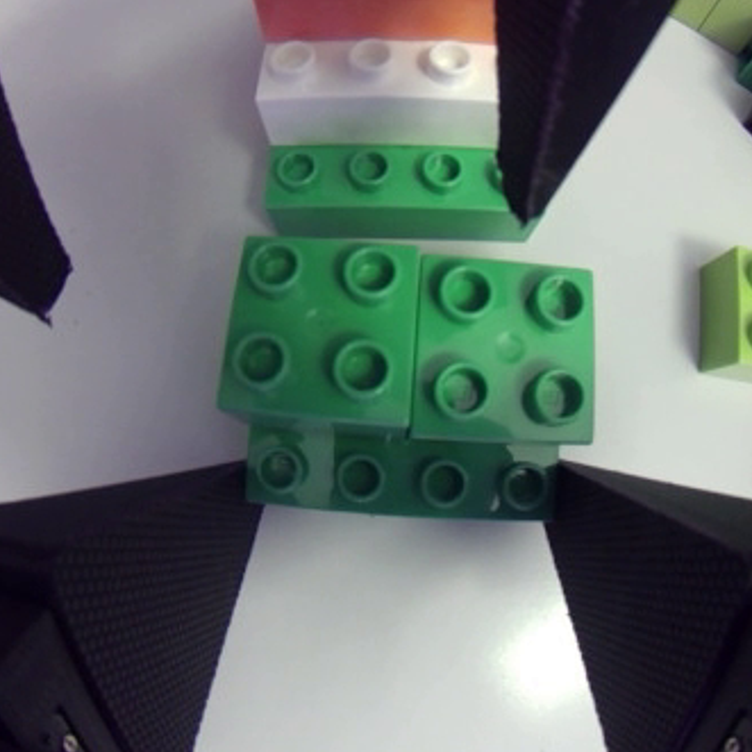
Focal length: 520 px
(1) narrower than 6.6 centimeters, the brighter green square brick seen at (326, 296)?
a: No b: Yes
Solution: b
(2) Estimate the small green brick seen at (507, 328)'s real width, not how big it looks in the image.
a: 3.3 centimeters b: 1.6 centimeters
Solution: a
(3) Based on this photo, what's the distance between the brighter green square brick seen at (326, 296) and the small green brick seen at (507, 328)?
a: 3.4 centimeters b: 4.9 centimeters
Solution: a
